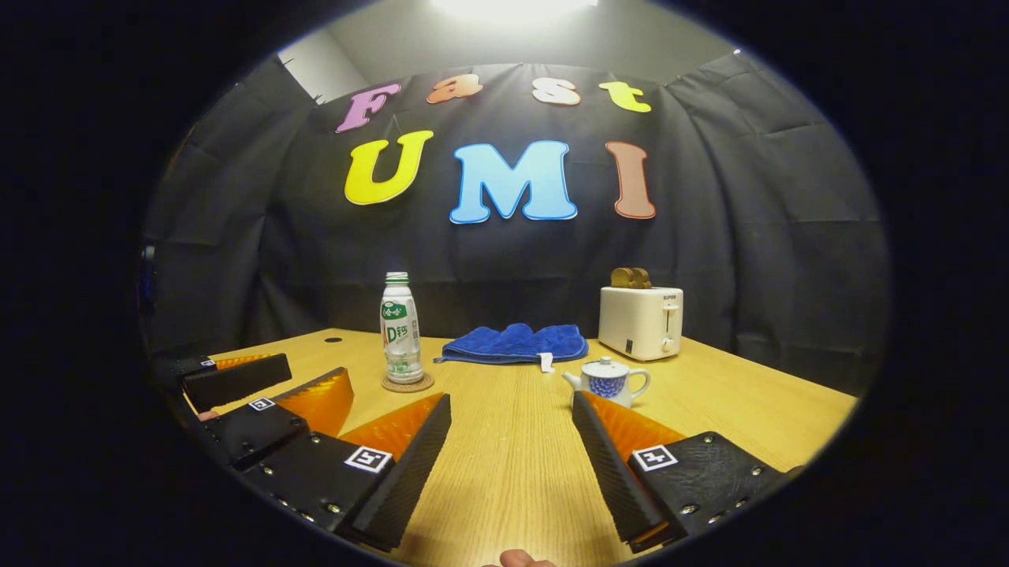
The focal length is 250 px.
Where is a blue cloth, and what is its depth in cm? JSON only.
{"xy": [489, 347], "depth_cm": 51.7}
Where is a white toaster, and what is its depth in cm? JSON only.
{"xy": [639, 312], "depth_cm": 44.6}
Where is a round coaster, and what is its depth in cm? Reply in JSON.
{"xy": [422, 384], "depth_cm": 36.3}
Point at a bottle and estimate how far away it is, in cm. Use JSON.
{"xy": [397, 313], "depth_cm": 35.3}
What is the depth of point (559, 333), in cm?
58.5
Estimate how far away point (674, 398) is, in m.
0.261
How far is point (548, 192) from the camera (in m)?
0.661
